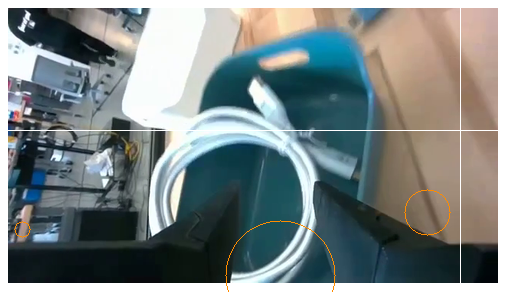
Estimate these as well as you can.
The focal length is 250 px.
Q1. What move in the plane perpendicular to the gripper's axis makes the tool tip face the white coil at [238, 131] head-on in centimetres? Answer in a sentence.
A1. Before approaching the white coil at [238, 131], the arm must first move 2.3 centimeters to the left and 0.2 centimeters up.

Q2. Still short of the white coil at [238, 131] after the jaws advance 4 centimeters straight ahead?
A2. Yes

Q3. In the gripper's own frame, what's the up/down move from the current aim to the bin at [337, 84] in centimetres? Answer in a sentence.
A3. In the gripper frame, the vertical correction needed to align with the bin at [337, 84] is 3.5 centimeters up.

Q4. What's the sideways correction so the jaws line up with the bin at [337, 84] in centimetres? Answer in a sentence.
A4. The left/right displacement of the bin at [337, 84] relative to the tool tip is 5.6 centimeters to the right.

